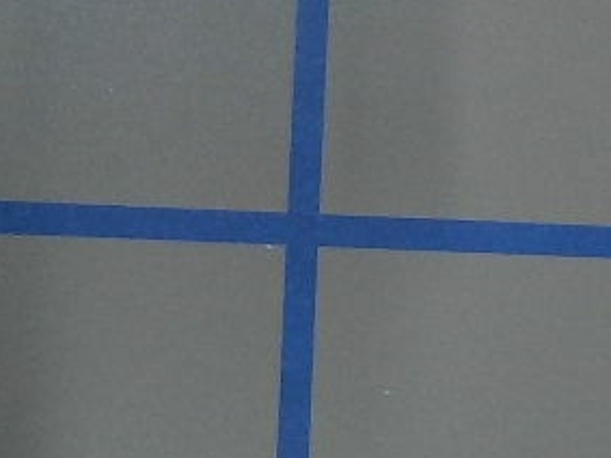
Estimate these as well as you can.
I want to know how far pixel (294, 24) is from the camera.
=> 12.2 in
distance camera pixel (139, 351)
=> 11.7 in
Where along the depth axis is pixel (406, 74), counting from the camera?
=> 12.4 in
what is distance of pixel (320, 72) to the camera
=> 12.3 in
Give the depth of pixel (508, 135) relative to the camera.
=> 12.6 in
